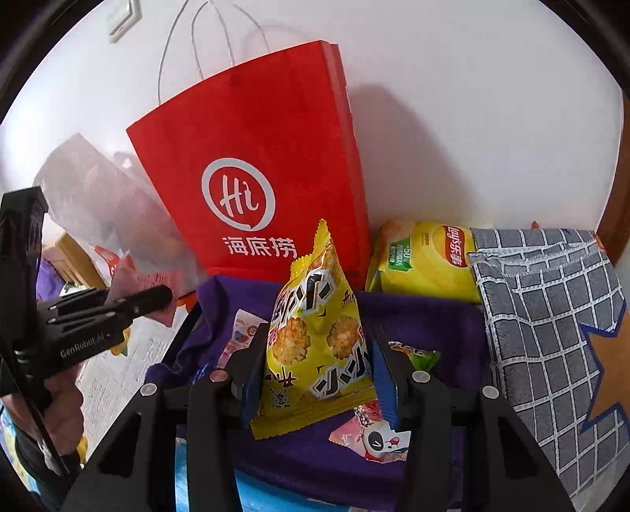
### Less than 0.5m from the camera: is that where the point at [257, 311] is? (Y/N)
Y

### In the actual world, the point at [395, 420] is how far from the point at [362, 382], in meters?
0.032m

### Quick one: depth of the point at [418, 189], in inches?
11.4in

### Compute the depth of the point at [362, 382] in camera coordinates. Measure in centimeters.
9.2cm

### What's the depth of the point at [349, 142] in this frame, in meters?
0.177m

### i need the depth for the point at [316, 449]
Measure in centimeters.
17.9cm

